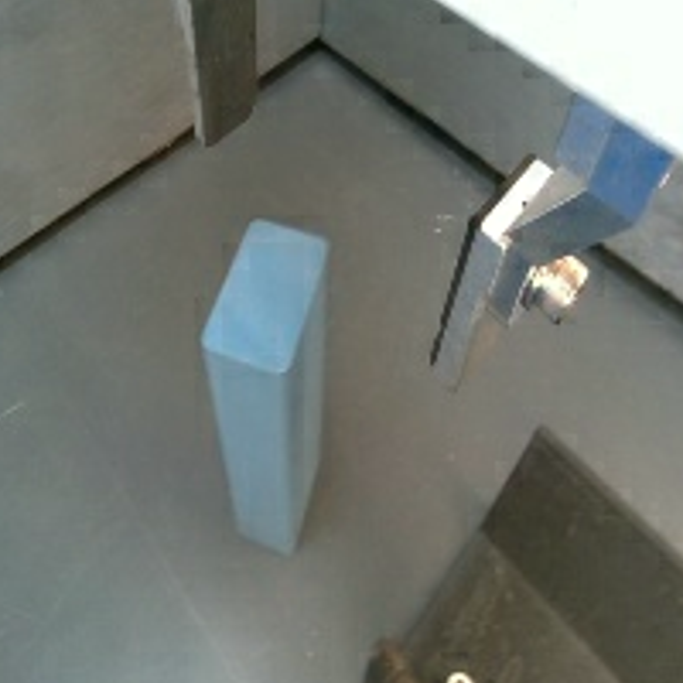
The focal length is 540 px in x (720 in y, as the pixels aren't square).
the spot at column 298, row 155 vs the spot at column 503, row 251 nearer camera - The spot at column 503, row 251.
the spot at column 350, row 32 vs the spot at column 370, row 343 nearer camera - The spot at column 370, row 343.
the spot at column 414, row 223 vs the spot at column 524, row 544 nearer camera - The spot at column 524, row 544.
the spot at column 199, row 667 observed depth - 19.8 centimeters.
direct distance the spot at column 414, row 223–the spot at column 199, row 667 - 20.8 centimeters.
